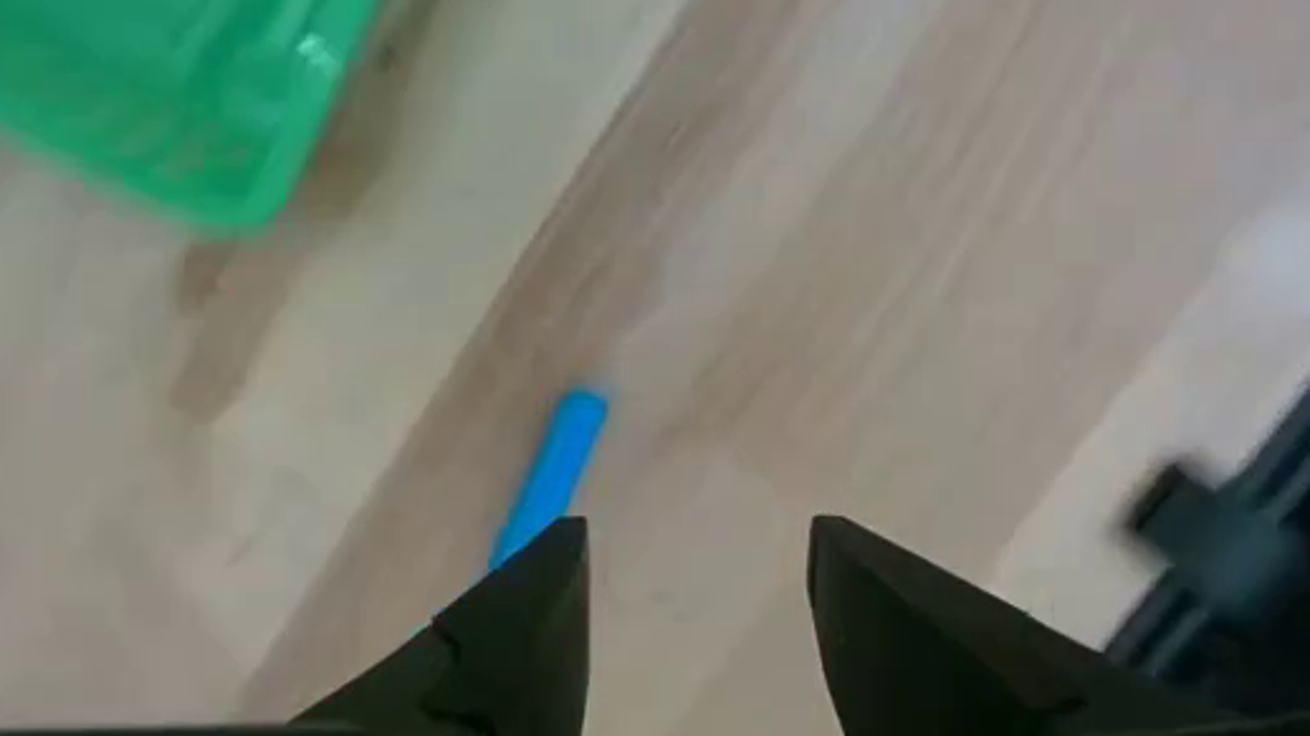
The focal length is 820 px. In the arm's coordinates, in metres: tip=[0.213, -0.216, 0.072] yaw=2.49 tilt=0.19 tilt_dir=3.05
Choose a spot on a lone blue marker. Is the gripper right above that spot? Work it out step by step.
Lone blue marker: pixel (550, 471)
Spot straight below the gripper: (608, 407)
Error right in the picture ≈ -0.014 m
Error up in the picture ≈ -0.013 m
Picture right, in the arm's axes = (cos(yaw), sin(yaw)) = (cos(2.49), sin(2.49)) = (-0.795, 0.606)
Picture up, in the arm's axes = (-sin(yaw), cos(yaw)) = (-0.606, -0.795)
Move = error right * picture right + error up * picture up = -0.014 * (-0.795, 0.606) + (-0.013) * (-0.606, -0.795) = (0.019, 0.002) m
Target = tip + move = (0.213, -0.216) + (0.019, 0.002) = (0.232, -0.214) m
Distance to move = sqrt(0.019^2 + 0.002^2) = 0.019 m
Lined up (within 0.02 m)? 0.019 < 0.02, so yes
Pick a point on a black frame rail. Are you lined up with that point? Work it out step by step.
Black frame rail: pixel (1265, 522)
Spot straight below the gripper: (608, 407)
Error right in the picture ≈ 0.175 m
Error up in the picture ≈ -0.038 m
Picture right, in the arm's axes = (cos(yaw), sin(yaw)) = (cos(2.49), sin(2.49)) = (-0.795, 0.606)
Picture up, in the arm's axes = (-sin(yaw), cos(yaw)) = (-0.606, -0.795)
Move = error right * picture right + error up * picture up = 0.175 * (-0.795, 0.606) + (-0.038) * (-0.606, -0.795) = (-0.116, 0.136) m
Target = tip + move = (0.213, -0.216) + (-0.116, 0.136) = (0.097, -0.080) m
Distance to move = sqrt((-0.116)^2 + 0.136^2) = 0.179 m
Lined up (within 0.02 m)? 0.179 >= 0.02, so no
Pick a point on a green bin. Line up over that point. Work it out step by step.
Green bin: pixel (130, 67)
Spot straight below the gripper: (608, 407)
Error right in the picture ≈ -0.093 m
Error up in the picture ≈ 0.070 m
Picture right, in the arm's axes = (cos(yaw), sin(yaw)) = (cos(2.49), sin(2.49)) = (-0.795, 0.606)
Picture up, in the arm's axes = (-sin(yaw), cos(yaw)) = (-0.606, -0.795)
Move = error right * picture right + error up * picture up = -0.093 * (-0.795, 0.606) + 0.070 * (-0.606, -0.795) = (0.032, -0.112) m
Target = tip + move = (0.213, -0.216) + (0.032, -0.112) = (0.245, -0.328) m
Distance to move = sqrt(0.032^2 + (-0.112)^2) = 0.116 m
Lined up already (within 0.02 m)? 0.116 >= 0.02, so no
